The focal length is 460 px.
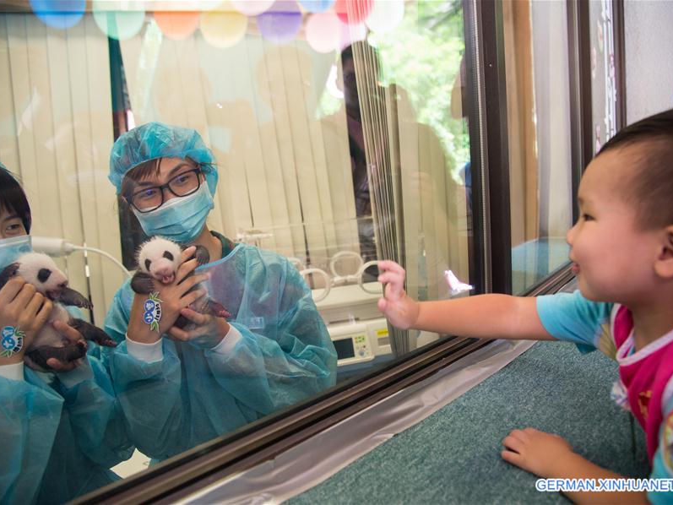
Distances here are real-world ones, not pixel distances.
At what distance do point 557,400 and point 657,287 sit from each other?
1.26ft

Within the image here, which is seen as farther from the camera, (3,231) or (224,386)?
(224,386)

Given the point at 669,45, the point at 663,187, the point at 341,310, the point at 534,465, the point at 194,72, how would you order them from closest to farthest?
the point at 663,187, the point at 534,465, the point at 194,72, the point at 341,310, the point at 669,45

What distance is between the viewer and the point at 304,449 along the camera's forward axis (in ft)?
2.34

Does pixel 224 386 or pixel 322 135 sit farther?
pixel 322 135

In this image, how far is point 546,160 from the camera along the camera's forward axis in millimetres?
2013

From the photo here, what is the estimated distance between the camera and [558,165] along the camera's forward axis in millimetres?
2074

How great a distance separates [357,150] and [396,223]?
0.24m

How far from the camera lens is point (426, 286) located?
4.64ft

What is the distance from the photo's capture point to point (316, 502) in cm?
62

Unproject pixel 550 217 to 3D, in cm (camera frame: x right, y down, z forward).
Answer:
(97, -16, 208)

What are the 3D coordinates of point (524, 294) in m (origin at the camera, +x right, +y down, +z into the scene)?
(0.59, 0.13, 1.44)

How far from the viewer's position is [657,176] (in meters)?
0.48

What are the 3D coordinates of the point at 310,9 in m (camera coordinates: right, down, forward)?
(-0.08, -0.74, 1.41)

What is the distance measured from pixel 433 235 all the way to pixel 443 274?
0.41 feet

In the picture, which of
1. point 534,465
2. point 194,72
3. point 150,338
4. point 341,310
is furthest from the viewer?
point 341,310

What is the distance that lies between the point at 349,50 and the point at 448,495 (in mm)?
1173

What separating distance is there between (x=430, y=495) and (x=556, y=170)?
1.82 m

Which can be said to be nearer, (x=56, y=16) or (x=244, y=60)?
(x=56, y=16)

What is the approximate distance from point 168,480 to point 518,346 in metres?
0.79

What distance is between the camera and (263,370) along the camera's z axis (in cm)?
94

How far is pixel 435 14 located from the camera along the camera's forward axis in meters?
1.41

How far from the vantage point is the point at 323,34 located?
138cm
